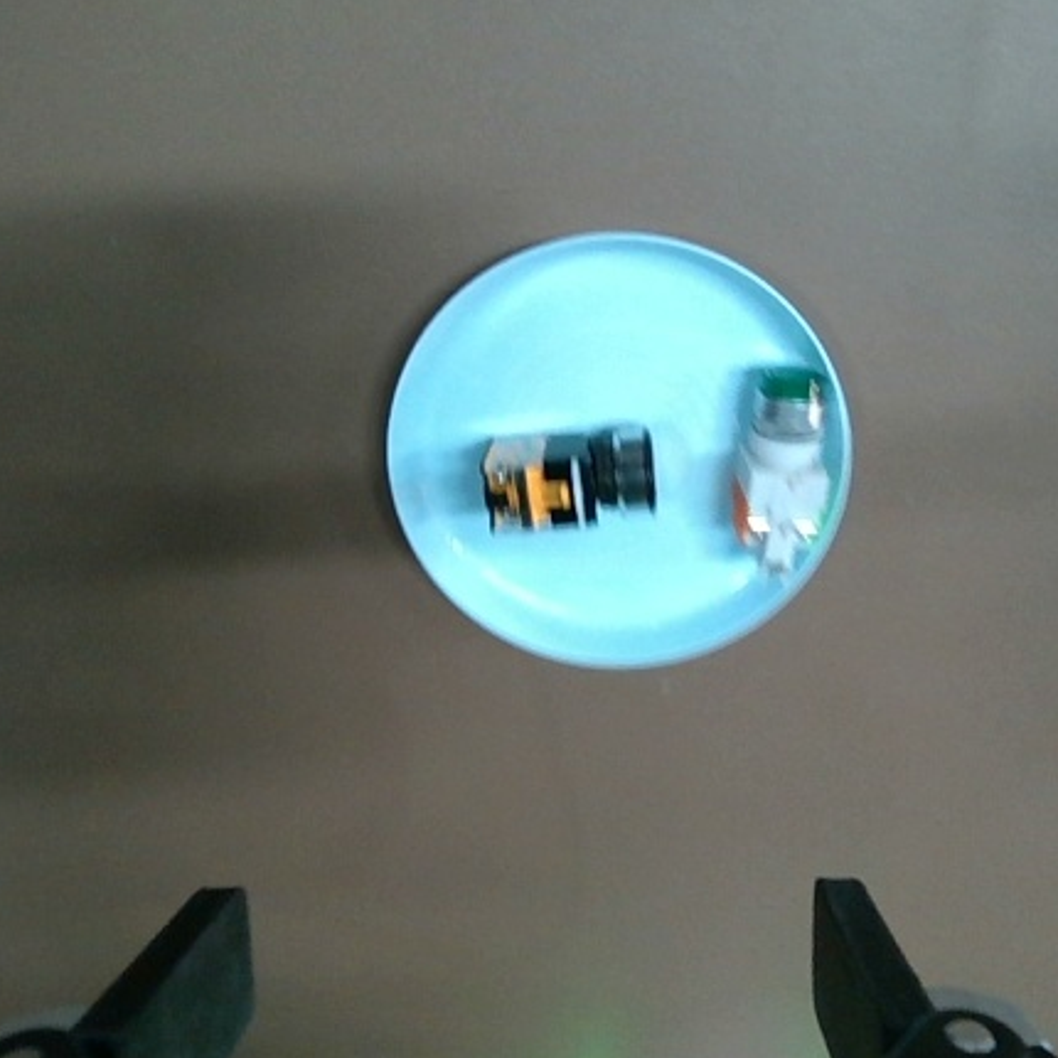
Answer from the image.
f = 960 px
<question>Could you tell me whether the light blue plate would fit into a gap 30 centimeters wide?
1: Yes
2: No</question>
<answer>1</answer>
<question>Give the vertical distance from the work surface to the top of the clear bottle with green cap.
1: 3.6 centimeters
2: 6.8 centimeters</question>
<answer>1</answer>
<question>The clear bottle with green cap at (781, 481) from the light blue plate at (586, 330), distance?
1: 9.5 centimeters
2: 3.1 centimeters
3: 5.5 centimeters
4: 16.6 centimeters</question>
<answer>1</answer>
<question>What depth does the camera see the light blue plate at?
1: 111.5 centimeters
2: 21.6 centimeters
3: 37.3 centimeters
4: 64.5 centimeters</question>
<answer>3</answer>
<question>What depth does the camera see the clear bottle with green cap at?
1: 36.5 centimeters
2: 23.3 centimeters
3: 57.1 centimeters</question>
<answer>1</answer>
